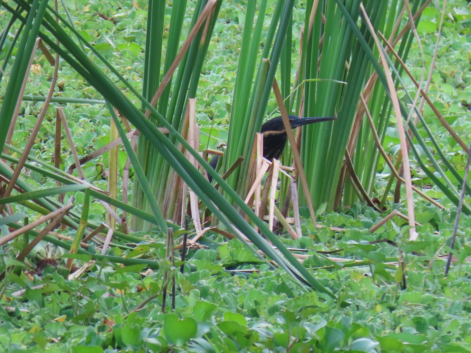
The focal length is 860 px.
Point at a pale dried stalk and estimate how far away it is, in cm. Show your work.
Pixel: (399, 128)
Edge pixels: (362, 4), (416, 237)
Apparent span = √((416 - 362)² + (237 - 4)²) = 239 px
Real span ≈ 35.9 cm
Depth = focal length × real span / apparent span = 860 × 35.9 / 239 = 129.2 cm
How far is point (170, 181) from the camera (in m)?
1.43
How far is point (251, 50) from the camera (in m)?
1.40
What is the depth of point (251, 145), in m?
1.41
